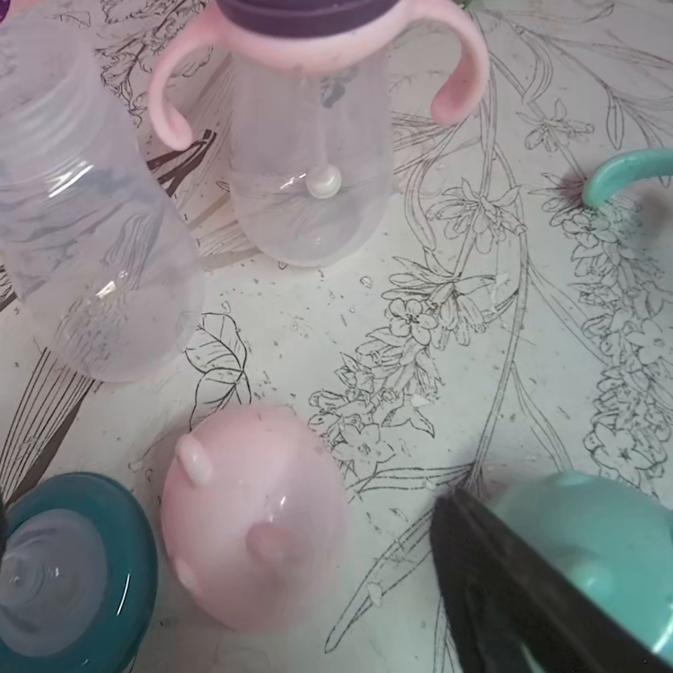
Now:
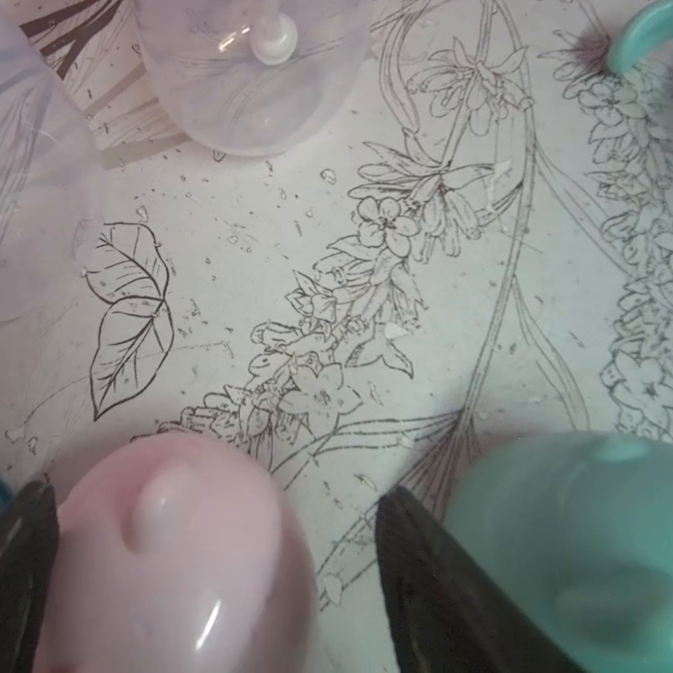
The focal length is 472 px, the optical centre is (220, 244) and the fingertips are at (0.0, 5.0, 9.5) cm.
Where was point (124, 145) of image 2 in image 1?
[212, 256]
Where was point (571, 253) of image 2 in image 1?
[559, 346]
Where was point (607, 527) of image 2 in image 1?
[557, 526]
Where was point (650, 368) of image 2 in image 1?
[624, 437]
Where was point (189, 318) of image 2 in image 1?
[262, 385]
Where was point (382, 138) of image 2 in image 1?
[407, 254]
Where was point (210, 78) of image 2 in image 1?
[276, 206]
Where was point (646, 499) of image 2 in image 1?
[585, 508]
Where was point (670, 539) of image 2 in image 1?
[596, 531]
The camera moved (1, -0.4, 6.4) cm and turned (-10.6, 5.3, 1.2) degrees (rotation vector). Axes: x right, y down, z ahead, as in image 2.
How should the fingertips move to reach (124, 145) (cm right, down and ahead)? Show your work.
Match in image 1: (212, 256)
Lens distortion: small
Corrected for the turn = (212, 256) rotated by (10.6, -5.3, -1.2) degrees = (167, 168)
Shift in x = 167 − 124 = 43 px
Pixels from centre = 167 − 220 = -53 px
Depth = (focal length × move right − pixels from centre × move ahead) ÷ shift = (472 × 1 − (-53) × 6.4) ÷ 43 = (472 − (-339.2)) ÷ 43 = 811.2 ÷ 43 = 18.9 cm
Right of the camera ≈ -3.8 cm
Down from the camera ≈ -3.7 cm
Offset = (right, down, depth) − fingertips = (-3.8, -3.7, 18.9) − (0.0, 5.0, 9.5) = (-3.8, -8.7, 9.4) cm
Between the fingers? no
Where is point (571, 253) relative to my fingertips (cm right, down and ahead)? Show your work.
Match in image 1: (559, 346)
Lens distortion: small
Corrected for the turn = (559, 346) rotated by (10.6, -5.3, -1.2) degrees = (492, 248)
Shift in x = 492 − 571 = -79 px
Pixels from centre = 492 − 220 = 272 px
Depth = (focal length × move right − pixels from centre × move ahead) ÷ shift = (472 × 1 − 272 × 6.4) ÷ (-79) = (472 − 1740.8) ÷ (-79) = -1268.8 ÷ (-79) = 16.1 cm
Right of the camera = (x − centre x) × depth ÷ focal length = (571 − 220) × 16.1 ÷ 472 = 12.0 cm
Down from the camera = (y − centre y) × depth ÷ focal length = (253 − 244) × 16.1 ÷ 472 = 0.3 cm
Offset = (right, down, depth) − fingertips = (12.0, 0.3, 16.1) − (0.0, 5.0, 9.5) = (12.0, -4.7, 6.6) cm
Between the fingers? no
